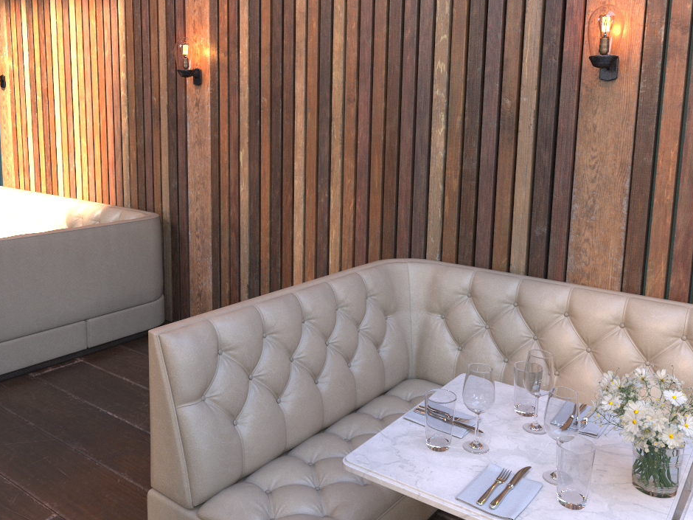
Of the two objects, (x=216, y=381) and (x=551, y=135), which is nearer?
(x=216, y=381)

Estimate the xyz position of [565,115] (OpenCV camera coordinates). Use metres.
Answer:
(1.03, -0.68, 3.02)

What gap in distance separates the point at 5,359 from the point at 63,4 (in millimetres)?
3041

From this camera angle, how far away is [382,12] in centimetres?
350

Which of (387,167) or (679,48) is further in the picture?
(387,167)

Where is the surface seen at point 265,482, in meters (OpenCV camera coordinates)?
(-0.30, 0.81, 2.45)

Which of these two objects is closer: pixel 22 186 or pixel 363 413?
pixel 363 413

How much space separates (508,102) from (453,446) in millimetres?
1856

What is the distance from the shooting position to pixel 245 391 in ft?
8.13

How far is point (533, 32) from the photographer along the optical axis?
304cm

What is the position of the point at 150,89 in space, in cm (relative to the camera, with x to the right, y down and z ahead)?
(-146, -127, 477)

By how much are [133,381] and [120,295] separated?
29.2 inches

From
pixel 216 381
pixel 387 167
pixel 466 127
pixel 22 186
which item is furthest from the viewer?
pixel 22 186

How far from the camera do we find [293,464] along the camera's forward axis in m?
2.52

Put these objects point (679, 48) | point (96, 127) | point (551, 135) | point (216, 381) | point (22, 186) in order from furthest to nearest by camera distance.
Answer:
1. point (22, 186)
2. point (96, 127)
3. point (551, 135)
4. point (679, 48)
5. point (216, 381)

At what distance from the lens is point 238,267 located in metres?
4.51

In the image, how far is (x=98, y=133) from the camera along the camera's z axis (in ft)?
17.2

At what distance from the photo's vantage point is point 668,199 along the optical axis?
2.83m

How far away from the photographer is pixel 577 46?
2.93m

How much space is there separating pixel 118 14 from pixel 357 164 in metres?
2.51

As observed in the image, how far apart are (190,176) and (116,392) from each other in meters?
1.62

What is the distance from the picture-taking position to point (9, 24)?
5792mm

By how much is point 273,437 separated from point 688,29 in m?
2.36
